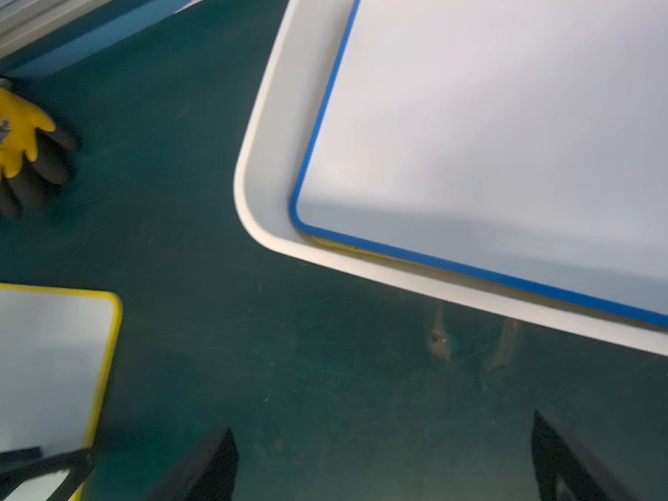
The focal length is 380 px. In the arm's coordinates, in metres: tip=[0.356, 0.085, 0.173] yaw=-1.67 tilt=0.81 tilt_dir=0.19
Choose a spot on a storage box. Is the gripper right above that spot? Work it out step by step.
Storage box: pixel (269, 94)
Going straight down, the gripper lands at: (450, 401)
Error right in the picture: about -0.114 m
Error up in the picture: about 0.197 m
Picture right, in the arm's axes = (cos(yaw), sin(yaw)) = (cos(-1.67), sin(-1.67)) = (-0.099, -0.995)
Picture up, in the arm's axes = (-sin(yaw), cos(yaw)) = (0.995, -0.099)
Move = error right * picture right + error up * picture up = -0.114 * (-0.099, -0.995) + 0.197 * (0.995, -0.099) = (0.207, 0.094) m
New position = tip + move = (0.356, 0.085) + (0.207, 0.094) = (0.563, 0.179) m
Distance to move = sqrt(0.207^2 + 0.094^2) = 0.227 m
Lined up (within 0.02 m)? 0.227 >= 0.02, so no
